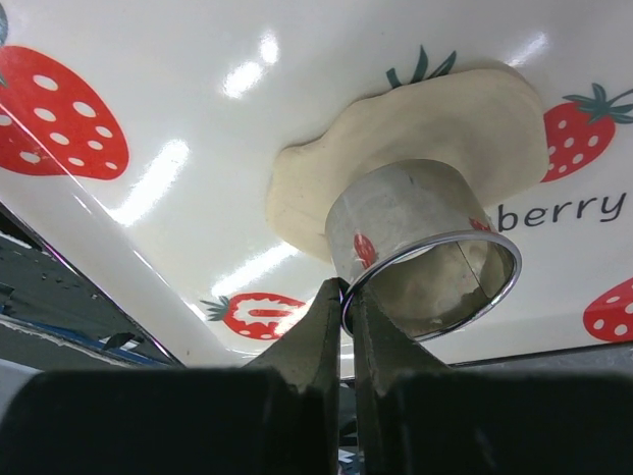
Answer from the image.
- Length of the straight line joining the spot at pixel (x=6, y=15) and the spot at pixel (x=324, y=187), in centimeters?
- ~10.5 centimeters
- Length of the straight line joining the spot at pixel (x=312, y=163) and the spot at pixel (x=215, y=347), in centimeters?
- ~14.8 centimeters
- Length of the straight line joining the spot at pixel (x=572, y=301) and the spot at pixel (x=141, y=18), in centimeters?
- ~22.9 centimeters
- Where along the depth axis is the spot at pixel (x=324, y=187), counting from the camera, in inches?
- Roughly 6.5 inches.
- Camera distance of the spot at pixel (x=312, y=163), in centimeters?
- Its depth is about 15.8 centimeters.
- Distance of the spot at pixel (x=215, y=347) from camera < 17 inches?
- Yep.
